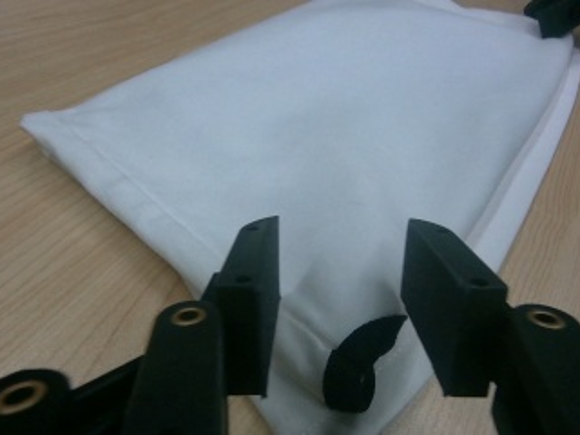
Between the surface at (392,24) and the surface at (292,140), the distance is 5.4 in.
Between the surface at (287,238) and the surface at (472,383), the distance is 3.1 in.
Between the surface at (220,20) and the surface at (73,173), the distance is 7.1 in.
The surface at (472,383) appears at a camera distance of 2.8 in.
From where the picture was taken, the surface at (292,140) is about 7.2 in away.
The surface at (73,173) is at a depth of 6.2 in.
The distance between the camera and the surface at (220,20) comes out to 11.2 in.
